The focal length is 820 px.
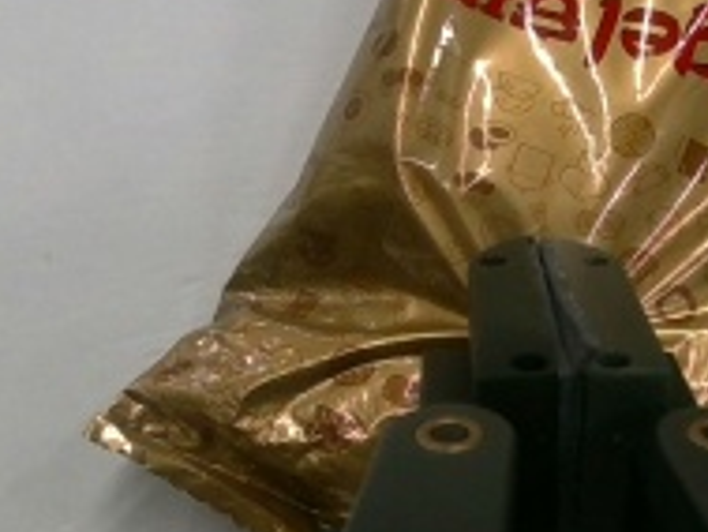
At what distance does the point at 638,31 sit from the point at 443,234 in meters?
0.044

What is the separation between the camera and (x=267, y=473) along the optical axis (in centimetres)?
9.9

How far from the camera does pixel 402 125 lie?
11.5cm

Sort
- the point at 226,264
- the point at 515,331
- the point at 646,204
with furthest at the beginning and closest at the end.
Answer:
the point at 226,264 → the point at 646,204 → the point at 515,331

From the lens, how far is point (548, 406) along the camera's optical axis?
0.078 m

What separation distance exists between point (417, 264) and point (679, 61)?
1.98 inches

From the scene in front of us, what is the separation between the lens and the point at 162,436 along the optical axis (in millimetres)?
102

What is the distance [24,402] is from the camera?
12.3cm

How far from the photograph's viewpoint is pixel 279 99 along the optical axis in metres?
0.161

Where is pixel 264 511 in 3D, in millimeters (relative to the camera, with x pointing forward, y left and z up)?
(98, 11, -29)

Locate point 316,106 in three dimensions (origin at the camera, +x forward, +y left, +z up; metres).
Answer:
(0.160, 0.006, 0.030)

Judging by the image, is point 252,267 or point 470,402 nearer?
point 470,402

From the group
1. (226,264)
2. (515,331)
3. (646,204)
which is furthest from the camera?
(226,264)

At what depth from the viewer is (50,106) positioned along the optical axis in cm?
15.8

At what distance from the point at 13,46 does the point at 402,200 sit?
0.095 meters

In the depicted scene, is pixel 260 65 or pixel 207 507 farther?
pixel 260 65

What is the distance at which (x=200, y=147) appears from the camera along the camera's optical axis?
0.503ft

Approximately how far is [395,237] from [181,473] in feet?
0.131

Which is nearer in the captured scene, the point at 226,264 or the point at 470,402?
the point at 470,402

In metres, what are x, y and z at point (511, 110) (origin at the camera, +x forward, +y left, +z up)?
(0.117, -0.023, 0.022)

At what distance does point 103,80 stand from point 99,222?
33mm

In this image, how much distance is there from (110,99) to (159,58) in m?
0.014

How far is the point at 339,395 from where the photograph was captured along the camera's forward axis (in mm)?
100
